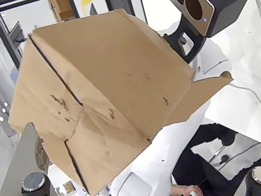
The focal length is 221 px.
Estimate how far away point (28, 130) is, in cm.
11.5
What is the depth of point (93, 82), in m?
0.114
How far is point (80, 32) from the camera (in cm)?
13.0
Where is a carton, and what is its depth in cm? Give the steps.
Location: (102, 92)
Edges: (35, 29), (156, 134)
Apparent size = sqrt((156 - 35)^2 + (134 - 29)^2) = 160 px
True size: about 8.3 cm
Distance = focal length * true size / apparent size = 221 * 8.3 / 160 = 11.5 cm
